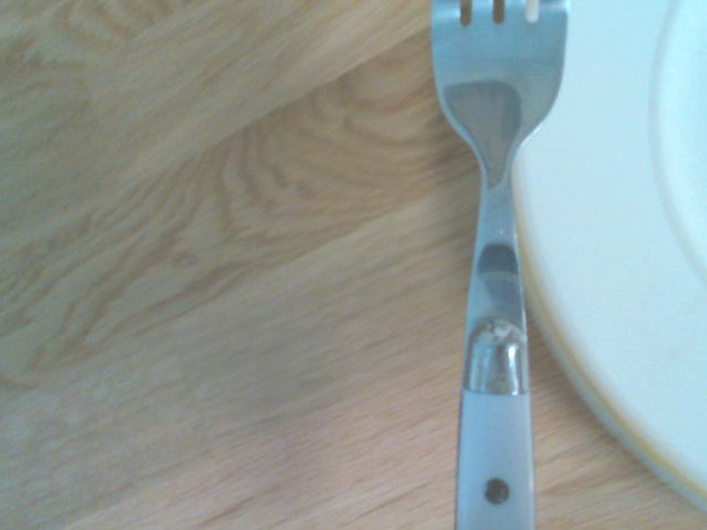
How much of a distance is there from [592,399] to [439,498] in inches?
2.42

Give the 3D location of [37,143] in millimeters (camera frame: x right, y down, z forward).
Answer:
(-124, -48, 267)

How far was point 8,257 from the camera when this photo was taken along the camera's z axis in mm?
269

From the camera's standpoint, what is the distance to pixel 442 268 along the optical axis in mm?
229

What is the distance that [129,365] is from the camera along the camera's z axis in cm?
25.5

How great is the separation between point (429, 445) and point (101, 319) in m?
0.131

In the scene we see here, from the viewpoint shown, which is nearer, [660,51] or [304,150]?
[660,51]

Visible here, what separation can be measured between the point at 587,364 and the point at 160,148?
168mm

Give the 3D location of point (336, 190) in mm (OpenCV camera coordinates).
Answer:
(-6, -26, 238)

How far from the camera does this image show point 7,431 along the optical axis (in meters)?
0.267

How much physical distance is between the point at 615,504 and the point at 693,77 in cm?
13.2

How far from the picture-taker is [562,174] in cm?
19.9

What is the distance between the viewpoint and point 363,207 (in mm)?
236

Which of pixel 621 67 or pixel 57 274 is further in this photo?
pixel 57 274

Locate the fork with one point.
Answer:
(496, 450)

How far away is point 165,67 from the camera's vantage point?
255 mm

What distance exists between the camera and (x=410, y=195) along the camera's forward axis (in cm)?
23.2

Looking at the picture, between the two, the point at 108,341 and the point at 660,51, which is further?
the point at 108,341
